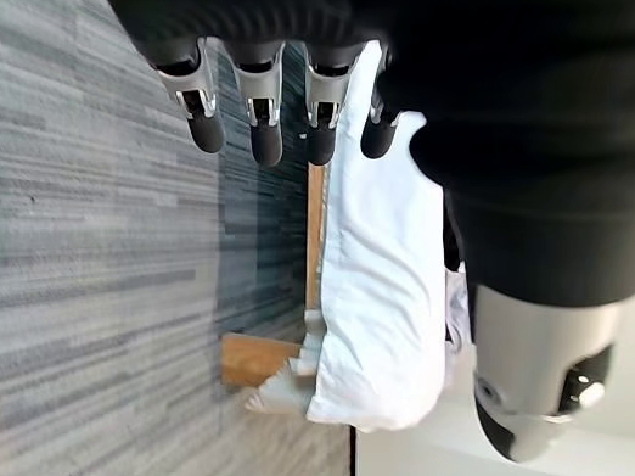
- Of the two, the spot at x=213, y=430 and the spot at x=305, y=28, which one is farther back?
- The spot at x=213, y=430 is further.
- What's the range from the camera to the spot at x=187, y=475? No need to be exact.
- Its depth is about 95 centimetres.
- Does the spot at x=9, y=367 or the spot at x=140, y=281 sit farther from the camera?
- Probably the spot at x=140, y=281.
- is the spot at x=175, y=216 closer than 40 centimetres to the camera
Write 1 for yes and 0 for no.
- 0
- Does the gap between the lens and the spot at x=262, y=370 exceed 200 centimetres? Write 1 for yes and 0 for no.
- 0
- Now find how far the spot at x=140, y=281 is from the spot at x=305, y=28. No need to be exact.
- Looks like 82 centimetres.
